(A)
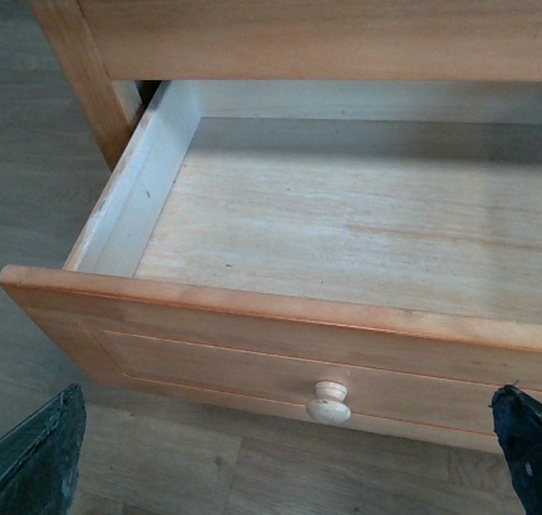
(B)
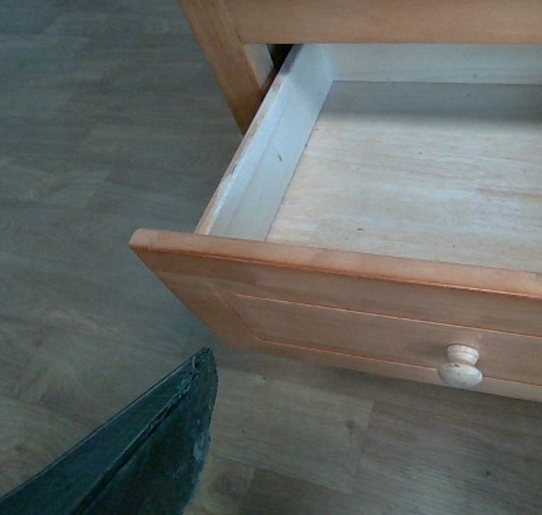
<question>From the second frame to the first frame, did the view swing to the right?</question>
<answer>yes</answer>
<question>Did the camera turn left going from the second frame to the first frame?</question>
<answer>no</answer>
